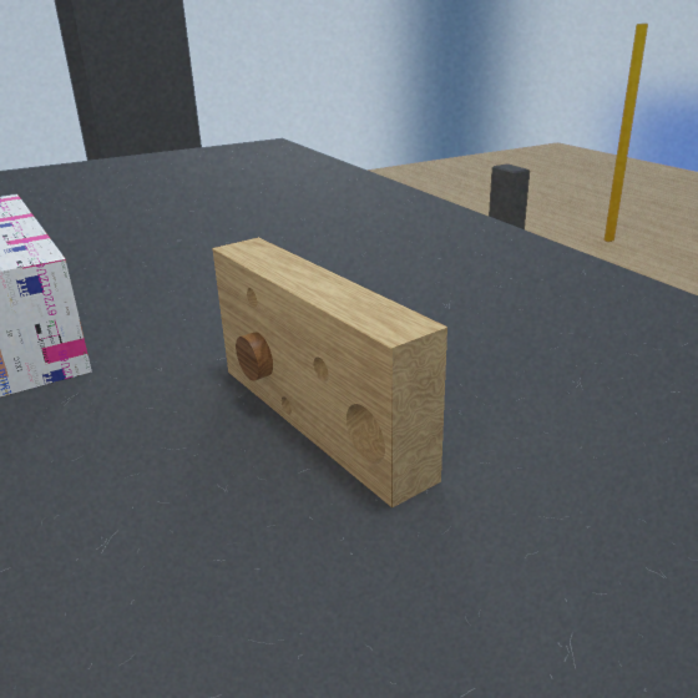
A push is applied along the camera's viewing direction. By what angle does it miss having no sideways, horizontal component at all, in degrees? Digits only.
63

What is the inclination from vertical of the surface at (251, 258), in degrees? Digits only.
90

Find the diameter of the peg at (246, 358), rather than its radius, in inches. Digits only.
1.3

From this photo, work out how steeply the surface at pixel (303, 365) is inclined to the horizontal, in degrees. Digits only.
90

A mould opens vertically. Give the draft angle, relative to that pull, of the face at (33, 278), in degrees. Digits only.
0

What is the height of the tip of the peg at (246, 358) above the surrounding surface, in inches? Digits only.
0.5

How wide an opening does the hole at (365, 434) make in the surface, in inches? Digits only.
1.5

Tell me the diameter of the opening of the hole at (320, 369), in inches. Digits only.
0.7

